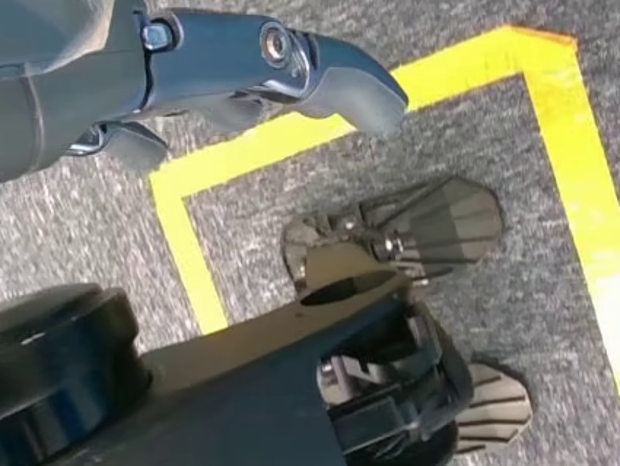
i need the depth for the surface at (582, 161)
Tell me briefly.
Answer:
Approximately 48.2 centimeters.
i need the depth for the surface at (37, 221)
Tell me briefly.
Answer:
Approximately 66.8 centimeters.
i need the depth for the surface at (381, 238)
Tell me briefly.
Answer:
Approximately 53.0 centimeters.
